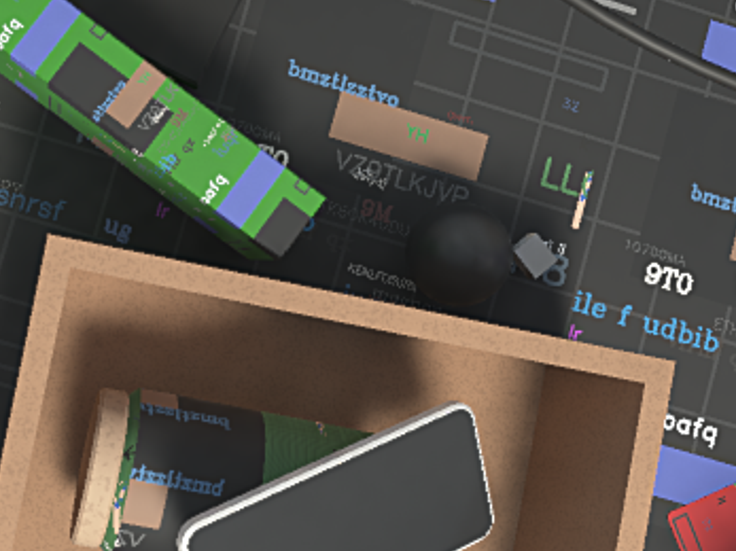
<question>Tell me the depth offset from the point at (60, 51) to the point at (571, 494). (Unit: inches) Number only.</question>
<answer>4.1</answer>
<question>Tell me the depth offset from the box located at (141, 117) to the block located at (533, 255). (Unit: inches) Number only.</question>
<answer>5.6</answer>
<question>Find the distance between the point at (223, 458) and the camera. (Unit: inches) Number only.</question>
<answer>23.6</answer>
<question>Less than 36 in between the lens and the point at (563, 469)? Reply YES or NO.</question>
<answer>YES.</answer>
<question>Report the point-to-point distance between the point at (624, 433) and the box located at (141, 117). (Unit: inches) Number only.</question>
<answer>10.8</answer>
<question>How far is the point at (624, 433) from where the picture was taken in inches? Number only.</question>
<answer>24.5</answer>
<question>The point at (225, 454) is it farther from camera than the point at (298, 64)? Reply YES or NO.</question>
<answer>NO.</answer>
